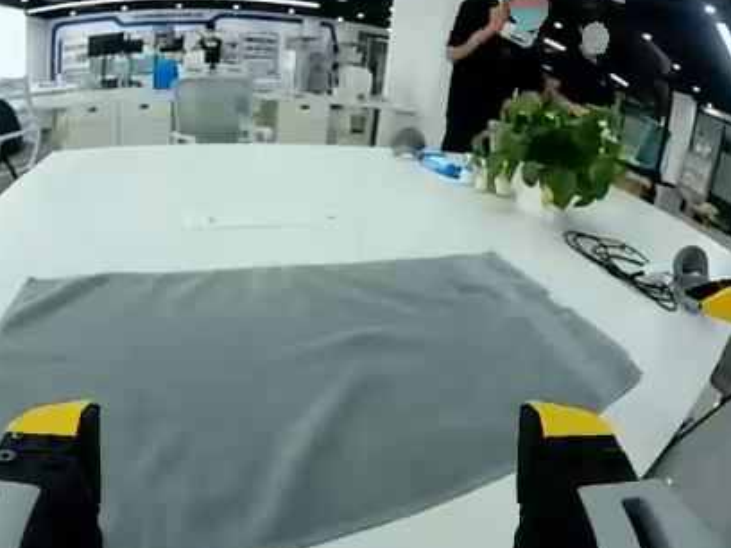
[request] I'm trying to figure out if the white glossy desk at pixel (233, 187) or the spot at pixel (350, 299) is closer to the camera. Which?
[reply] the spot at pixel (350, 299)
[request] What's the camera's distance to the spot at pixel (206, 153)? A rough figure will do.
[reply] 94 centimetres
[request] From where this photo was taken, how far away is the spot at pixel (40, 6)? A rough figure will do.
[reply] 338 centimetres
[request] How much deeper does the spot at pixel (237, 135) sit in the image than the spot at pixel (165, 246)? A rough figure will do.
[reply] 184 centimetres
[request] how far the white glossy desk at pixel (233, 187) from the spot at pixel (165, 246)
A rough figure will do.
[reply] 29 centimetres
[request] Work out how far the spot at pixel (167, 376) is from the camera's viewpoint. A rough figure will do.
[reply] 29 centimetres
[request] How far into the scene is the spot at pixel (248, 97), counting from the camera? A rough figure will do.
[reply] 237 centimetres
